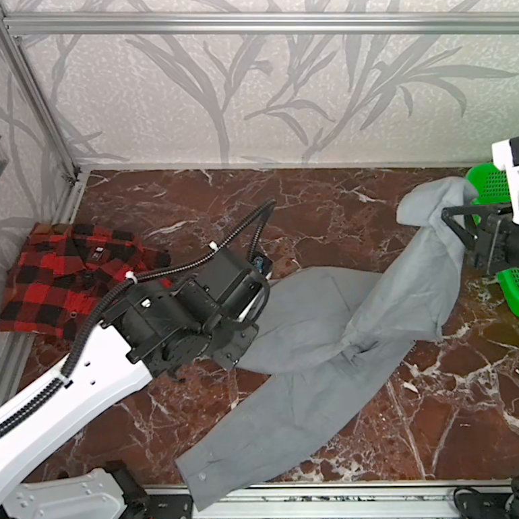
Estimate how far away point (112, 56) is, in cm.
105.2
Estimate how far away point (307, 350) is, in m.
0.874
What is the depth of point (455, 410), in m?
0.871
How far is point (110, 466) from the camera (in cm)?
67.4
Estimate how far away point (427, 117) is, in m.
1.194
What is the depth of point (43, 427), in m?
0.420
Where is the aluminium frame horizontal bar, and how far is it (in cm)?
(13, 21), 96.4 cm
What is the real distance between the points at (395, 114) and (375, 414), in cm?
67.2
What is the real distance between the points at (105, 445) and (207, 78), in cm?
74.7
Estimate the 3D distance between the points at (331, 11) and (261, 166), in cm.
43.2
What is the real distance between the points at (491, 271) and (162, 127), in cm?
88.9
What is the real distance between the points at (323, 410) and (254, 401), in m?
0.123
